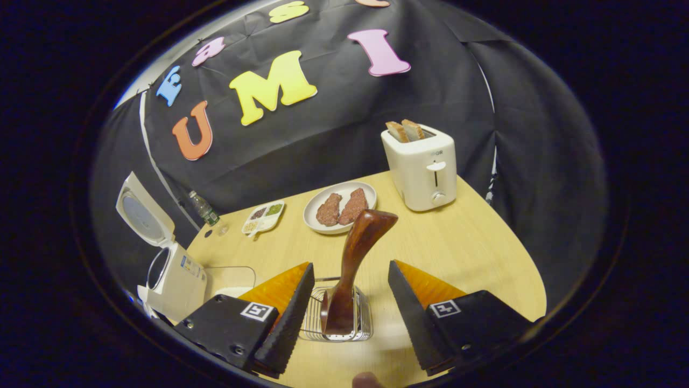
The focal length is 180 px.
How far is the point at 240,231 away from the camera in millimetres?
547

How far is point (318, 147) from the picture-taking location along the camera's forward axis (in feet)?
2.11

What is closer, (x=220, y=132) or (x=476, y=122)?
(x=476, y=122)

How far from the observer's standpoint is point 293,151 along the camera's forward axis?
64.9 centimetres

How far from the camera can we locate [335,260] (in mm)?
324

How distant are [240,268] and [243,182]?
1.613 feet

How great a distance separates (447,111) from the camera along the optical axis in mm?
515

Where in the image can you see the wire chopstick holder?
[364, 316]

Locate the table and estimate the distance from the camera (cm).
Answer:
(457, 242), 25.3 cm

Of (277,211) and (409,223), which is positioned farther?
(277,211)

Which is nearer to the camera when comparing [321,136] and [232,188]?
[321,136]

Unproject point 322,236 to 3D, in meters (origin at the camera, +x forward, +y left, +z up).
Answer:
(0.398, 0.059, -0.107)

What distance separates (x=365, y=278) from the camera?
0.867 feet

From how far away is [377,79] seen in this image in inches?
19.12

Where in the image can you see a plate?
(312, 222)

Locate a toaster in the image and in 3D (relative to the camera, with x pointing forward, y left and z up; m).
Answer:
(423, 164), at (0.272, -0.131, 0.063)

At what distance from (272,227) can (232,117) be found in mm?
580

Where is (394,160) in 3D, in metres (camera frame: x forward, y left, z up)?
(0.334, -0.096, 0.084)

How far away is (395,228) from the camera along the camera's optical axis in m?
0.34

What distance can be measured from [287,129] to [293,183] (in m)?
0.26

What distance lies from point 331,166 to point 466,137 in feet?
1.96
